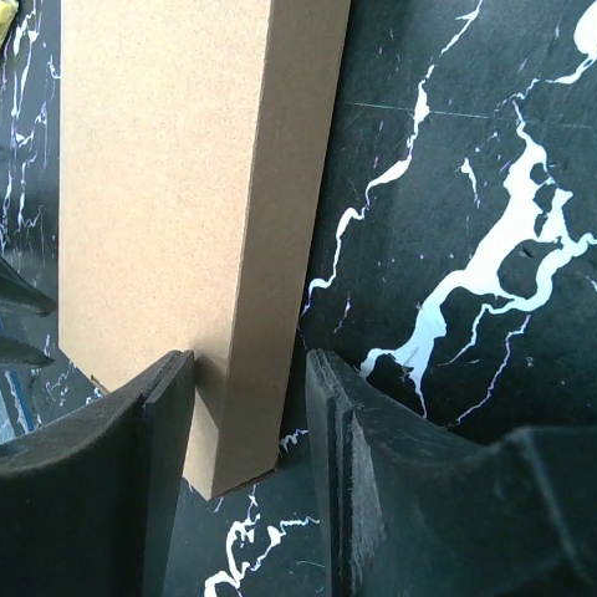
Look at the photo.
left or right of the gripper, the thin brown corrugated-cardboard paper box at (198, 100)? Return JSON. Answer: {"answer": "left"}
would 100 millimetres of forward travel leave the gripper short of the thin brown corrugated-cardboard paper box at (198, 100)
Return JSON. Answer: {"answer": false}
